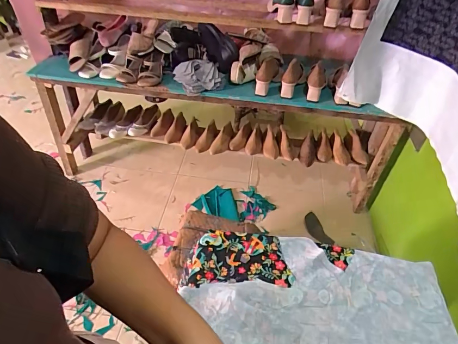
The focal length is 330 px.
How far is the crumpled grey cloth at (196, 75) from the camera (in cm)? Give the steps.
Endpoints: (173, 77), (226, 77)
Real size ~ 21.7 cm
Size in pixels = 226 - 173 = 53 px
Distance = focal length * real size / size in pixels = 330 * 21.7 / 53 = 135.1 cm
